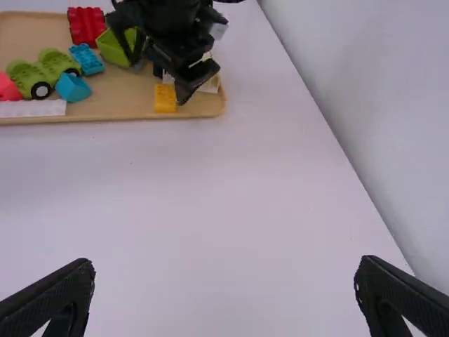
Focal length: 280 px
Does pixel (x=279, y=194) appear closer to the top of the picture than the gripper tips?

Yes.

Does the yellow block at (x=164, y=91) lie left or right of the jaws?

I'm going with left.

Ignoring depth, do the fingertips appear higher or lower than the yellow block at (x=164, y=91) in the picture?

In the picture, the fingertips appear lower than the yellow block at (x=164, y=91).

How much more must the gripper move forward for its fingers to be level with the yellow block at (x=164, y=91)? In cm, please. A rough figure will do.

The yellow block at (x=164, y=91): 38 centimetres.

